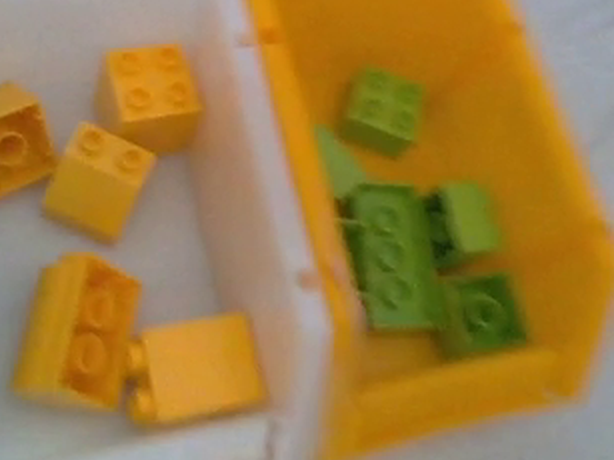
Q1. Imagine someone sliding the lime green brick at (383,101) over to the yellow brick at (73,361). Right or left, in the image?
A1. left

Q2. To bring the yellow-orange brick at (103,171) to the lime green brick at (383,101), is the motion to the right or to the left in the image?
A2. right

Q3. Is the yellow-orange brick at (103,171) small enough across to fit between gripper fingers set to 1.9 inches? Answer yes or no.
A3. yes

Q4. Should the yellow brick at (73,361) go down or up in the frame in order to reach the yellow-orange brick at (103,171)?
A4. up

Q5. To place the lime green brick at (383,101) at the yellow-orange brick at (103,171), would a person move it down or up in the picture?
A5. down

